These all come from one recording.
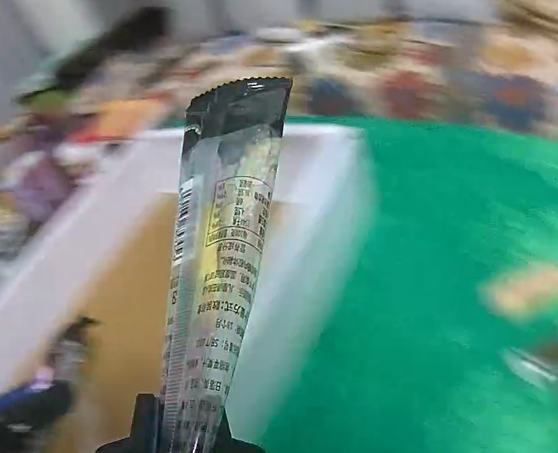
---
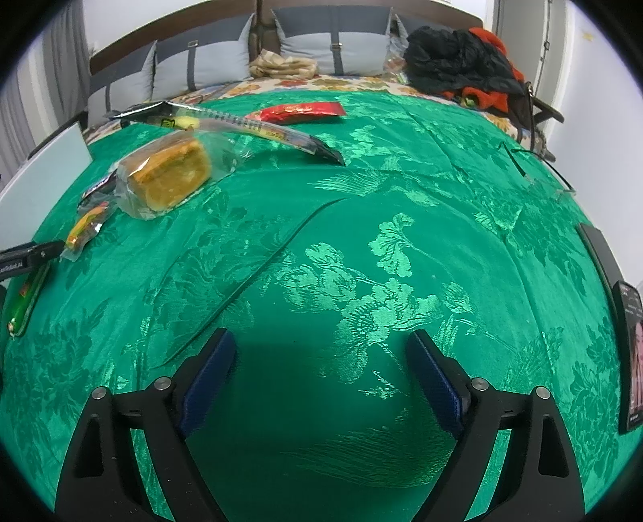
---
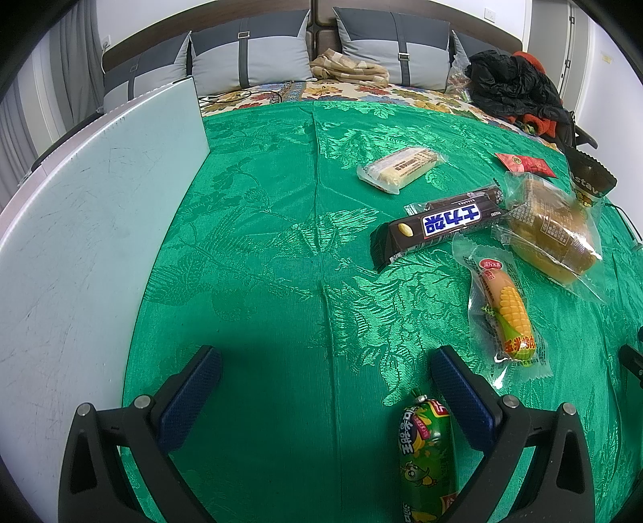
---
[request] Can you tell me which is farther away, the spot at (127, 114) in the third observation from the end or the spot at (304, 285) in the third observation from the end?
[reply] the spot at (127, 114) in the third observation from the end
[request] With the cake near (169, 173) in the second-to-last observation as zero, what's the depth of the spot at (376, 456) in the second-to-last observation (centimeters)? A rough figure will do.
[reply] -8 centimeters
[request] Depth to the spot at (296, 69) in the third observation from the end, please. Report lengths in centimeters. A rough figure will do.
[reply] 104 centimeters
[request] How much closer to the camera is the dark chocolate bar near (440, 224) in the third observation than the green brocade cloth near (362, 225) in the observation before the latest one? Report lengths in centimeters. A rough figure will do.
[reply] 4 centimeters
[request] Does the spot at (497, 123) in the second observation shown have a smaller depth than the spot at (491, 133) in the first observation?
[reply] nope
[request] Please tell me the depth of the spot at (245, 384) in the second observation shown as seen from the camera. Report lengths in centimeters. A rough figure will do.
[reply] 11 centimeters
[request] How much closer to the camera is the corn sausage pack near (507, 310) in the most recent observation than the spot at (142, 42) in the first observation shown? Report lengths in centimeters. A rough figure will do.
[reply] 154 centimeters
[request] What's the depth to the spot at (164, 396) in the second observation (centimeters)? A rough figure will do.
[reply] 6 centimeters
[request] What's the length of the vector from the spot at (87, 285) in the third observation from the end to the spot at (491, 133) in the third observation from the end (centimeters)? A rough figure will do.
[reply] 60 centimeters
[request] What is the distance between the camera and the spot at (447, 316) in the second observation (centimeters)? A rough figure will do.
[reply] 13 centimeters
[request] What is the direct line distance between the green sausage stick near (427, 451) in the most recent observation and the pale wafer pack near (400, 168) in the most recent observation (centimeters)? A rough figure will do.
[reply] 20 centimeters
